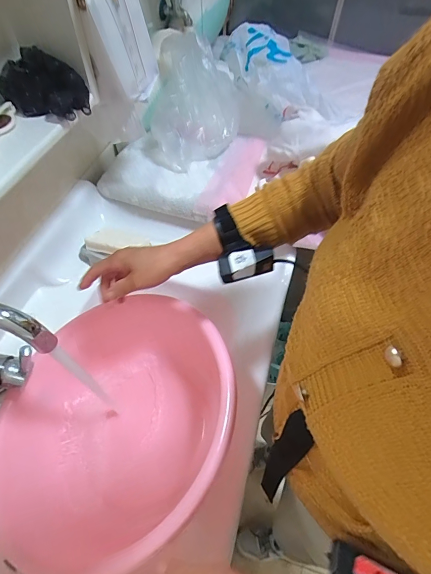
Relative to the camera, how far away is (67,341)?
21.98 inches

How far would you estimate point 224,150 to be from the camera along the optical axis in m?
0.73

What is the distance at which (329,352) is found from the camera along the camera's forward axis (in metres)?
0.25

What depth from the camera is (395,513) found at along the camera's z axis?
19.3 centimetres

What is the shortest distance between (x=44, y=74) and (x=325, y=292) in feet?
1.42

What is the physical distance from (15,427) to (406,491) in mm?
518

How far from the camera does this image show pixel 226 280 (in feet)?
1.36

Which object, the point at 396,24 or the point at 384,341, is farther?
the point at 396,24

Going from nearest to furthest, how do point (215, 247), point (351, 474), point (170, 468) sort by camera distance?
point (351, 474) < point (215, 247) < point (170, 468)

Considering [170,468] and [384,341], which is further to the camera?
[170,468]

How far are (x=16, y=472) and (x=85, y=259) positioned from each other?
0.36 metres

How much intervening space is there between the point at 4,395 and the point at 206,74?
25.65 inches

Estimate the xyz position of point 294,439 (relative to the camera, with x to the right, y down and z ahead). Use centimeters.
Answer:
(7.9, 15.3, 34.5)

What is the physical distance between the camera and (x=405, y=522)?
7.41 inches

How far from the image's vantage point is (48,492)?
0.49 metres

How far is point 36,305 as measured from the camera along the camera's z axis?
1.974 feet

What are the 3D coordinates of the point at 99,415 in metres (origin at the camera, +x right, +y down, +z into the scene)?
(-0.193, 0.213, 0.572)

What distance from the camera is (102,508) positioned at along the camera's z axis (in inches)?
18.71

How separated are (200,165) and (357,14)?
1.09 meters

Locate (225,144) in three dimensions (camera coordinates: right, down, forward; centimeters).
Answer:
(2.2, -30.3, 73.0)

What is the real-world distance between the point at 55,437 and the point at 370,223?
550 millimetres

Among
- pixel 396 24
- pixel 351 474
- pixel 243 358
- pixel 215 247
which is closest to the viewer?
pixel 351 474

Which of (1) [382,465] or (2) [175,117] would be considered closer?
(1) [382,465]
